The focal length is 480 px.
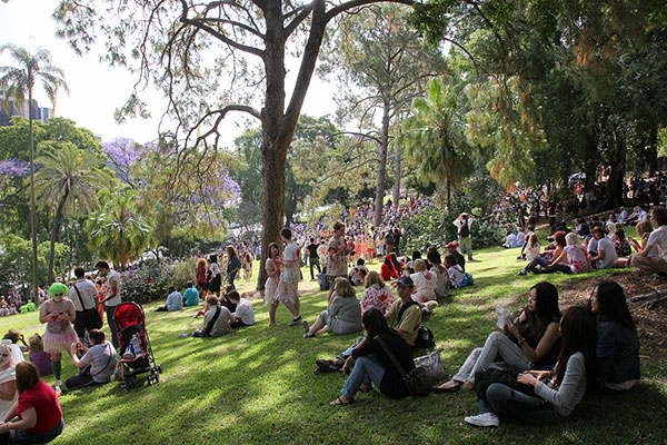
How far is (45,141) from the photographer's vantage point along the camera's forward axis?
115 feet

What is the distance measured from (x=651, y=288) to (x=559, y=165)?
1648 centimetres

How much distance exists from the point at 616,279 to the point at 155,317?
12.2m

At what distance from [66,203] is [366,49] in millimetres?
19190

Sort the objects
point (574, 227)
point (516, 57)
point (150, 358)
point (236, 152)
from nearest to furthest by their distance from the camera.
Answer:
1. point (150, 358)
2. point (516, 57)
3. point (236, 152)
4. point (574, 227)

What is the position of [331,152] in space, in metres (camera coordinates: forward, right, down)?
(26.33, -0.09, -3.82)

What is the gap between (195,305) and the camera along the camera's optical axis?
53.2 feet

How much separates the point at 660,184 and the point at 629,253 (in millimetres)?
16145

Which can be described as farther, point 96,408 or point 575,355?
point 96,408

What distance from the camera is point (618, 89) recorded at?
17.0m

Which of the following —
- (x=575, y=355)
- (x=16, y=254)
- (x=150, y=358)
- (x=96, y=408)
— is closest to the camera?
(x=575, y=355)

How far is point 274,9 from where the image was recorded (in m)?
13.7

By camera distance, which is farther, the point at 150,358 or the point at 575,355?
the point at 150,358

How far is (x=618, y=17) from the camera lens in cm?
707

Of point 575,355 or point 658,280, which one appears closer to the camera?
point 575,355

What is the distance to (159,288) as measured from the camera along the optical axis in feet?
65.8

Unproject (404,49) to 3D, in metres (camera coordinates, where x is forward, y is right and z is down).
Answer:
(25.14, 3.70, -9.07)

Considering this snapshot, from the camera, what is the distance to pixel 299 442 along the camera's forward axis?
4316 mm

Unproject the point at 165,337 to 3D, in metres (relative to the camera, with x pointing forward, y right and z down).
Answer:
(10.88, -3.82, 2.61)

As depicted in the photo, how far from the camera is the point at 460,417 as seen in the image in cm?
430

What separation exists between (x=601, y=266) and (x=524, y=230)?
12.4m

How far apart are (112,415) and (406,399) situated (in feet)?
11.6

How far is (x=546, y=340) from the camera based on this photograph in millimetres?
4270
